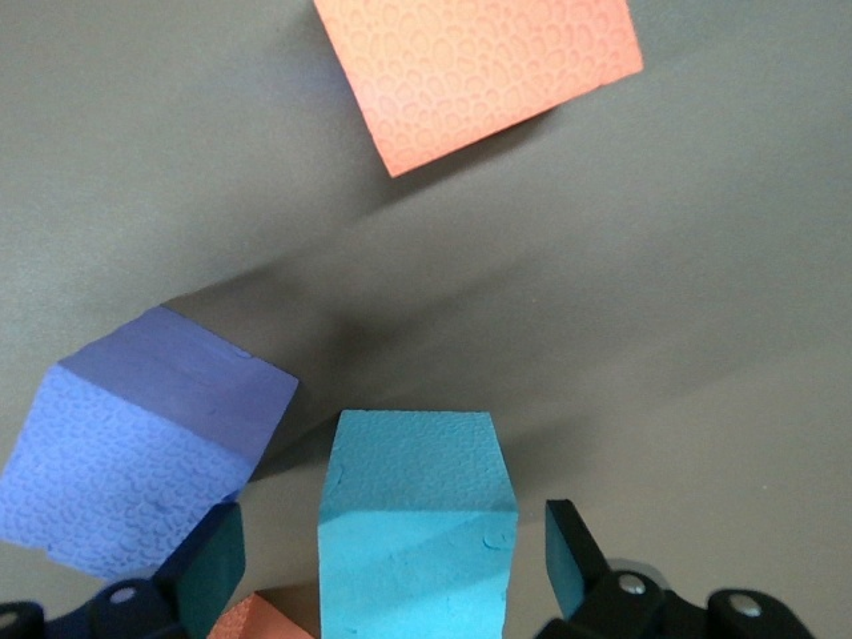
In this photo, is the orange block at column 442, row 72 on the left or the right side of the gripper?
right
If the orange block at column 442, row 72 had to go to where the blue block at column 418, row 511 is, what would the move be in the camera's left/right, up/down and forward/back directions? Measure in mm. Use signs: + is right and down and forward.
-6, 107, 39
